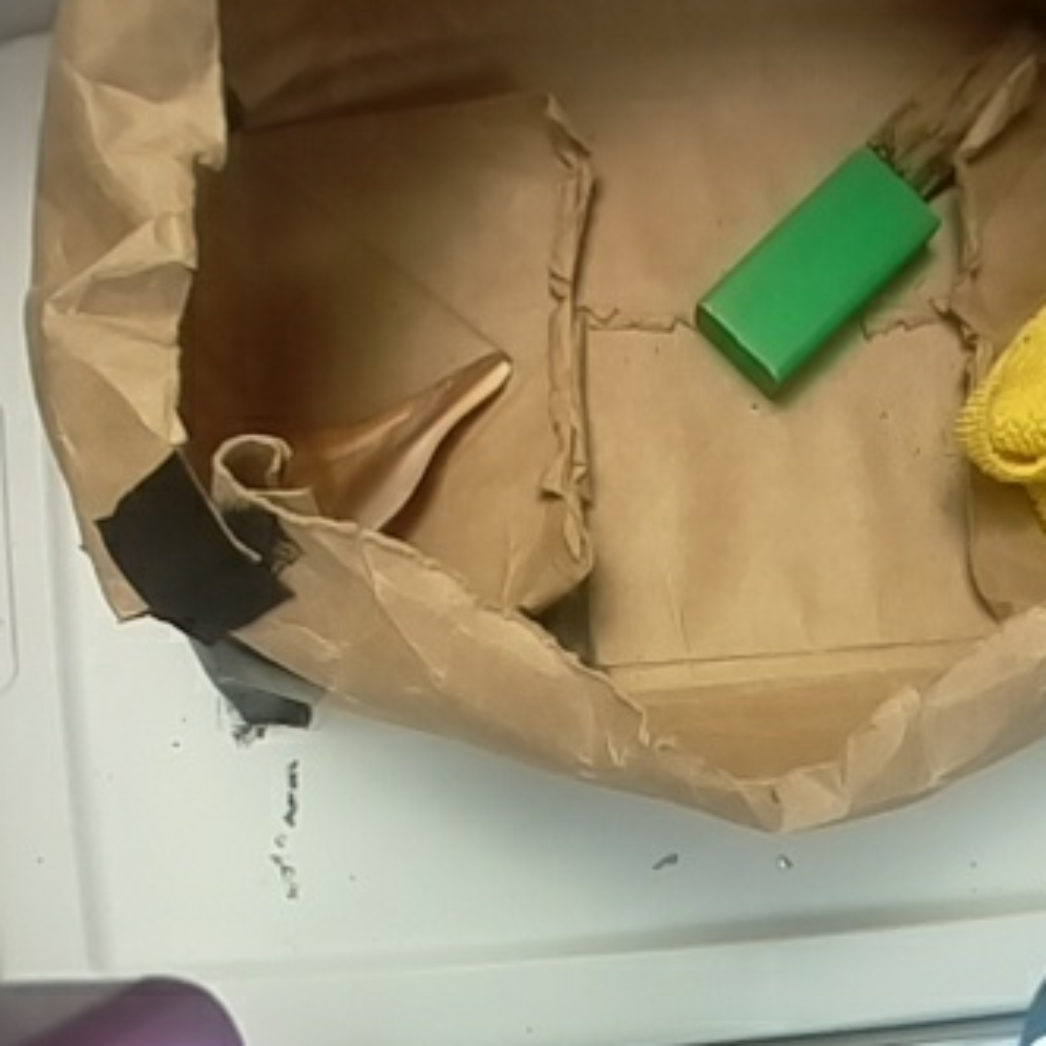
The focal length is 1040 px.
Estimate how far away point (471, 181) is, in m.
0.274
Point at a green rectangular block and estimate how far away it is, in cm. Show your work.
Position in the image: (861, 225)
Edge pixels: (728, 356), (902, 183)
Span in the image = √((902 − 728)² + (356 − 183)²) = 245 px
Physical span ≈ 6.3 cm
Distance from the camera = focal length × physical span ÷ span in the image = 1040 × 6.3 ÷ 245 = 26.7 cm
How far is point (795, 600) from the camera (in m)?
0.270
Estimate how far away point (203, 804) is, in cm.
27.6
